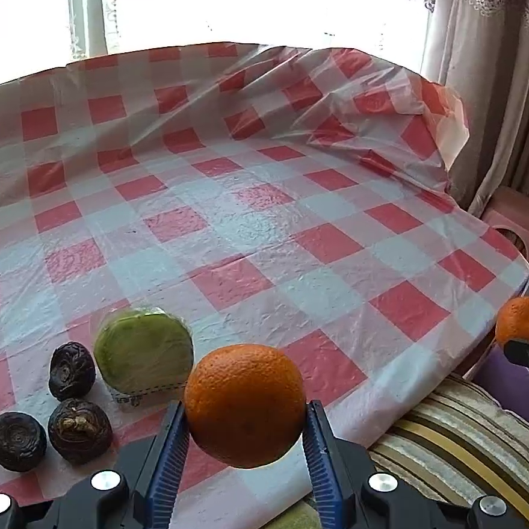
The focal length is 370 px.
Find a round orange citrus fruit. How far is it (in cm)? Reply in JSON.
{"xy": [244, 398], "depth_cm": 10.7}
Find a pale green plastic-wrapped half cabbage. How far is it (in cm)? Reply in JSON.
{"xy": [143, 348], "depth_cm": 21.2}
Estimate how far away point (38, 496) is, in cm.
18.1
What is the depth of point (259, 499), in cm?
18.8
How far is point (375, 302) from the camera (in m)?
0.304
